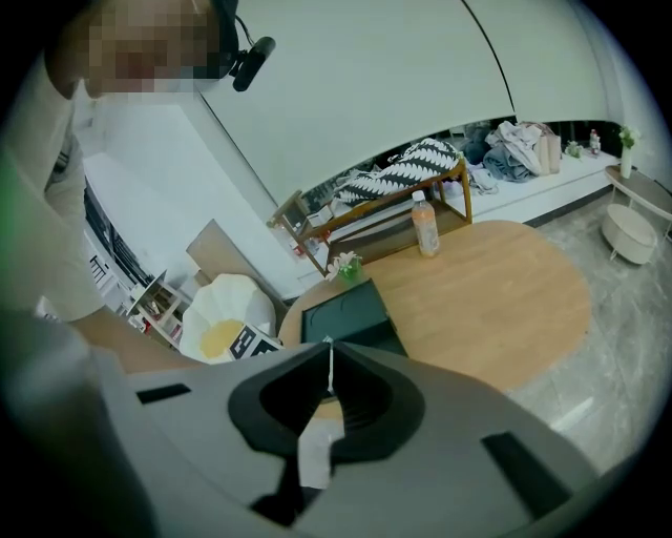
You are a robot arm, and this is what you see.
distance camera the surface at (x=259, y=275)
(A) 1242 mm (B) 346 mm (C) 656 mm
A
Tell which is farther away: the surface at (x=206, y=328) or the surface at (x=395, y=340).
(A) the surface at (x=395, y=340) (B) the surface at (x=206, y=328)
B
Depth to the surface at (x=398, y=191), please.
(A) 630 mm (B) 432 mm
B
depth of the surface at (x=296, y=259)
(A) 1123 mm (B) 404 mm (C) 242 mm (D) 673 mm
A
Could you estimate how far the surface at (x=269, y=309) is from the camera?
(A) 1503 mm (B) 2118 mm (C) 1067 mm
C
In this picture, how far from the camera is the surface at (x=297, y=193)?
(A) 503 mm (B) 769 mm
B
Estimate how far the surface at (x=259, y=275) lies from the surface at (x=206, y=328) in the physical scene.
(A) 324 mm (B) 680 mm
B
